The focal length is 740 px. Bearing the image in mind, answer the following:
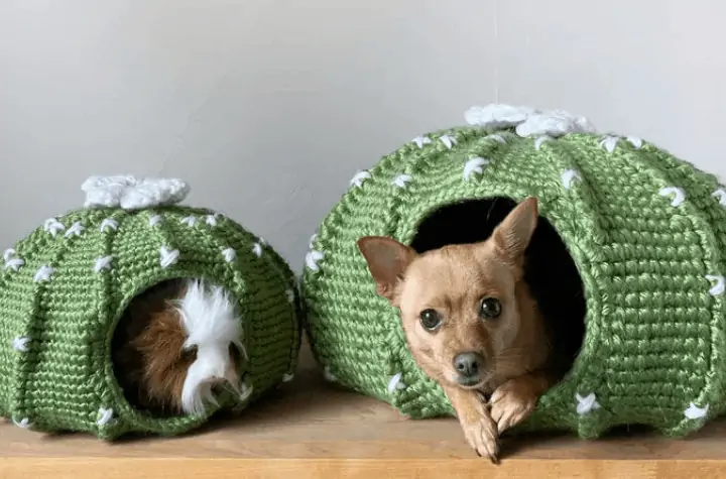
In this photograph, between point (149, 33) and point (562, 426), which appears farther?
point (149, 33)

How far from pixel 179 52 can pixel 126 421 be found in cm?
62

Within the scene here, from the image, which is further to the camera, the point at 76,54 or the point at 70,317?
the point at 76,54

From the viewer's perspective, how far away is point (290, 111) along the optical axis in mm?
1177

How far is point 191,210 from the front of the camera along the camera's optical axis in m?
0.90

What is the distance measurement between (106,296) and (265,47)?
55 centimetres

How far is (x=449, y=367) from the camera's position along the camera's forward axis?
2.23ft

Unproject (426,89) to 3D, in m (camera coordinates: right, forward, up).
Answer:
(0.10, 1.17, 0.24)

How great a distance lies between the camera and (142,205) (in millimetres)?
853

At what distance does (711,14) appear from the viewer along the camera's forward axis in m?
1.13

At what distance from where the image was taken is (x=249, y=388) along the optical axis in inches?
32.4

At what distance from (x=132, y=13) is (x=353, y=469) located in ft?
2.62

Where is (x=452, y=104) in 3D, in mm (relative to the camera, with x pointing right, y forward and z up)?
(142, 1176, 216)

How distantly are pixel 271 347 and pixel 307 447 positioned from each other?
0.14 meters

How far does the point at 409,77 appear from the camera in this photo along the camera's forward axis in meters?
1.17

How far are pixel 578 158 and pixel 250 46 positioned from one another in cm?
60

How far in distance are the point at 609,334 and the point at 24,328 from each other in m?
0.58

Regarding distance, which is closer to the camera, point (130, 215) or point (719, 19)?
point (130, 215)

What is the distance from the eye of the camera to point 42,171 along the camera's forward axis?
119 centimetres

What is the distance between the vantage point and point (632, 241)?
0.69 metres

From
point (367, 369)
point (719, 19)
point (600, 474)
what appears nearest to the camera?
point (600, 474)

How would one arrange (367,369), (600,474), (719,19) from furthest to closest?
(719,19), (367,369), (600,474)

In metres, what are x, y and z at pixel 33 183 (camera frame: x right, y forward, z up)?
(-0.53, 1.19, 0.09)
